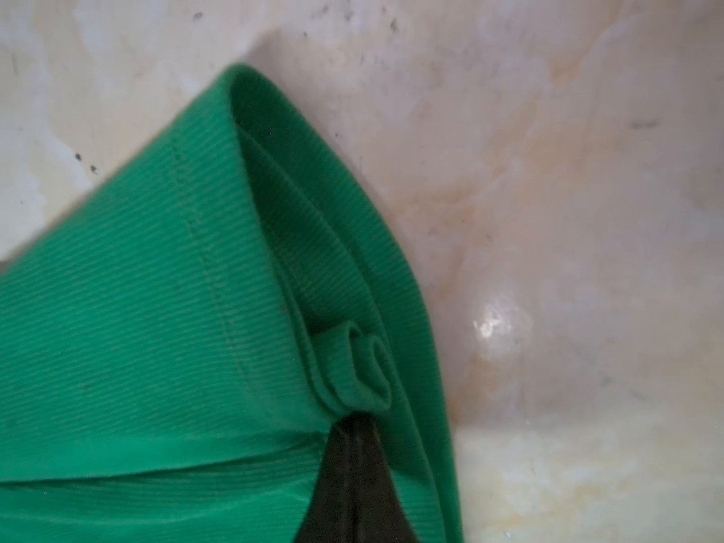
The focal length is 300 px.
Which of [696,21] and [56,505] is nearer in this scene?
[696,21]

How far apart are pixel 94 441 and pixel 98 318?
45 mm

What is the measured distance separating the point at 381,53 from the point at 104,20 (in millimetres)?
73

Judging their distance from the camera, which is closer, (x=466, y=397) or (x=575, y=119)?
(x=575, y=119)

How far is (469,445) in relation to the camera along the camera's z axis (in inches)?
4.00

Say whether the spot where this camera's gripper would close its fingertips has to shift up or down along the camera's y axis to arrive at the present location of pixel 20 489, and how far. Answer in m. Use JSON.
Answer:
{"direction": "down", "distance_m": 0.034}

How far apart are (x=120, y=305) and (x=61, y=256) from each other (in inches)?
0.86

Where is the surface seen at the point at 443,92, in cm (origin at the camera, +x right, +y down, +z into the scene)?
(2.0, -4.1, 7.4)

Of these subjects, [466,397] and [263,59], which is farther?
[466,397]

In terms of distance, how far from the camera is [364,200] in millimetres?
82

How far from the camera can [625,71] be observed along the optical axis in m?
0.070

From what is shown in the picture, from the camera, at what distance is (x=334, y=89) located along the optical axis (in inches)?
2.99

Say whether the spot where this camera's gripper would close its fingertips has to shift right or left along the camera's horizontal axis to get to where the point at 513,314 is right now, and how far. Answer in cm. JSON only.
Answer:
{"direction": "right", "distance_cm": 4.7}

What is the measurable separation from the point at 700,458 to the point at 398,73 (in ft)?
0.444

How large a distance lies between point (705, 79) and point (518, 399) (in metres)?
0.086

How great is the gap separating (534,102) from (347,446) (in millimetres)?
91

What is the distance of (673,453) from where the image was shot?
0.313 feet

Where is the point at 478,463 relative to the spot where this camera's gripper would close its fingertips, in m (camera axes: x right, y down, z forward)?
(0.042, 0.011, 0.008)

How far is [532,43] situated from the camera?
7.0 cm

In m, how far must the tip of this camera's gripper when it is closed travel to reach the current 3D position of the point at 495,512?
0.059

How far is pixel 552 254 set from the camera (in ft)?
0.270

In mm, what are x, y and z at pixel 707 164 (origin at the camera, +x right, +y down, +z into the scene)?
(81, -24, 73)

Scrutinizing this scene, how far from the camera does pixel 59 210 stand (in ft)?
0.303

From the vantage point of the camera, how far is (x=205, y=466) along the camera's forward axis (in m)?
0.104

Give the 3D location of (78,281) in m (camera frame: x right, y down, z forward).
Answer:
(-0.082, 0.003, 0.085)
